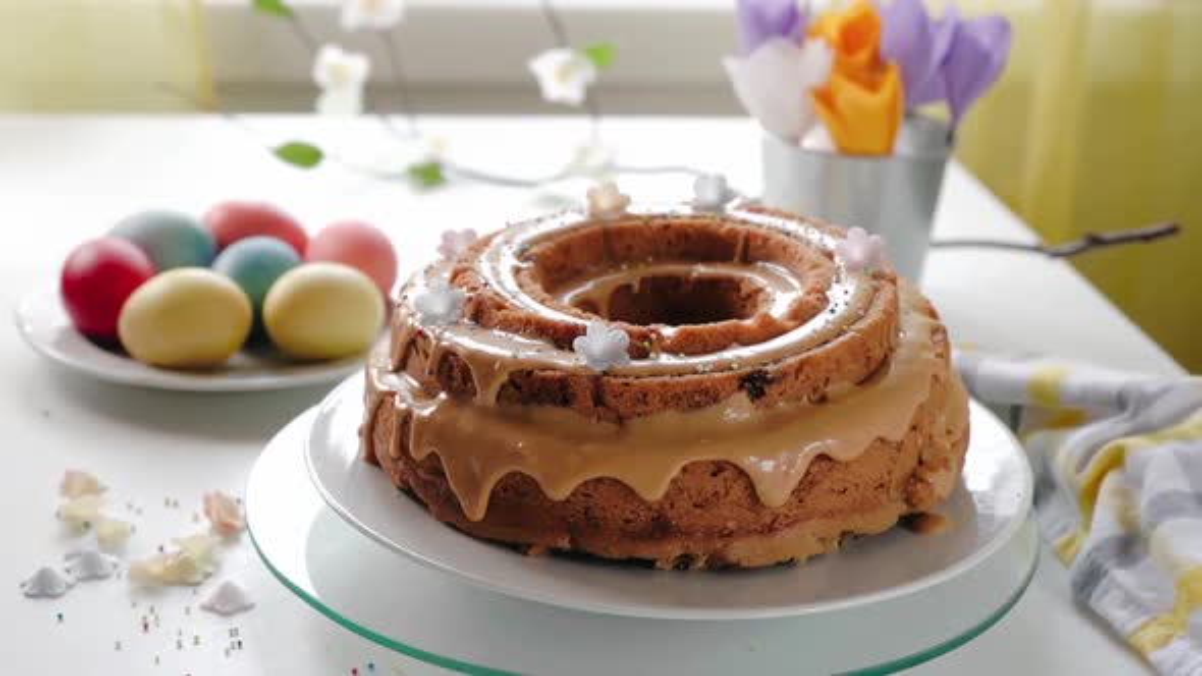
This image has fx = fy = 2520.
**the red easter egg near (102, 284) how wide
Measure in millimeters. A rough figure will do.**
That'd be about 46 mm.

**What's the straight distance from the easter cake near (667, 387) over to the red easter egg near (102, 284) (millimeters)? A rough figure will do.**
~345 mm

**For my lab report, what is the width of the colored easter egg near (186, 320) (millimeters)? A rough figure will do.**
Somewhere near 45 mm.

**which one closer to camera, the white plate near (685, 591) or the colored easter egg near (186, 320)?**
Pretty sure it's the white plate.

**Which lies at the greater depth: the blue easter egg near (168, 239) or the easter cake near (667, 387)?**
The blue easter egg, by depth.

